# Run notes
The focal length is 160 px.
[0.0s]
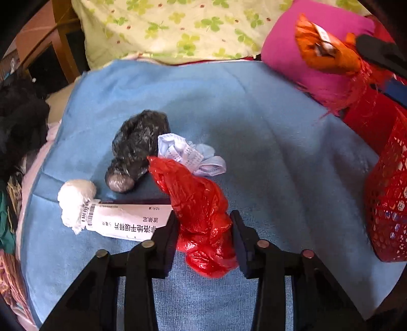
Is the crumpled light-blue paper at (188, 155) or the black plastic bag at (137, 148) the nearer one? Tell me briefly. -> the crumpled light-blue paper
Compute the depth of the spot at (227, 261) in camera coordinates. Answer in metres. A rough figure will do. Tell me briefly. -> Approximately 0.10 meters.
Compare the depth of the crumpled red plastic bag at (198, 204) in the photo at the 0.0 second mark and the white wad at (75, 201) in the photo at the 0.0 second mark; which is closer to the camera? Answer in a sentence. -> The crumpled red plastic bag is in front.
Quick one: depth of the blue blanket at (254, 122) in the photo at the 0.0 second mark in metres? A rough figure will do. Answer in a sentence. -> The camera is 0.22 meters from the blue blanket at (254, 122) in the photo at the 0.0 second mark.
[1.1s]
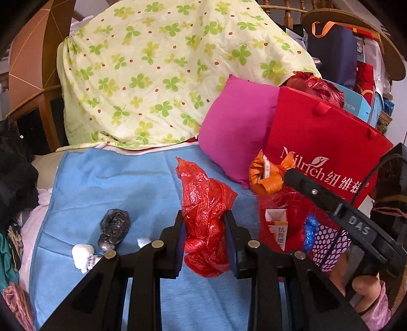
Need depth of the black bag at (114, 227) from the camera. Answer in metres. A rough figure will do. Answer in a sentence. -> The black bag at (114, 227) sits about 0.31 meters away.
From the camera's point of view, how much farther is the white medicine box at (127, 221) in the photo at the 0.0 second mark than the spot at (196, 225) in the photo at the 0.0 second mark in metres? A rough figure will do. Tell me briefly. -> 0.03 meters, approximately.
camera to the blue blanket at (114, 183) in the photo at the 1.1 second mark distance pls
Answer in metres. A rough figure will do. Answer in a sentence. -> The depth is 0.50 meters.
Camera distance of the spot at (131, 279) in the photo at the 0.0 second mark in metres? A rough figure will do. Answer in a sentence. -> Its depth is about 0.05 meters.
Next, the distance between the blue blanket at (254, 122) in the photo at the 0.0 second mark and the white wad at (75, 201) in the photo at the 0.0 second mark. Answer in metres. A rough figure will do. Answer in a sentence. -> It's about 0.27 meters.
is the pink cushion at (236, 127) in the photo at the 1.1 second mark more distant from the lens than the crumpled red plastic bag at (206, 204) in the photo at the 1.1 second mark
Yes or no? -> yes
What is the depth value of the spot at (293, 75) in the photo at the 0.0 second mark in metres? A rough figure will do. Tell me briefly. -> 0.31 meters.
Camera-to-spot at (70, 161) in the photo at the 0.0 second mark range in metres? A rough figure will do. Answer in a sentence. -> Its depth is about 0.23 meters.
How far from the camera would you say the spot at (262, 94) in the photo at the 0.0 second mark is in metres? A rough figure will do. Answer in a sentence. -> The camera is 0.27 meters from the spot at (262, 94) in the photo at the 0.0 second mark.
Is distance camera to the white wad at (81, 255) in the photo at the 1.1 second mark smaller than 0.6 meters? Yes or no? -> yes
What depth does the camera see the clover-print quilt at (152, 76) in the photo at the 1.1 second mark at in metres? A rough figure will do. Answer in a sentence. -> The camera is 0.75 meters from the clover-print quilt at (152, 76) in the photo at the 1.1 second mark.
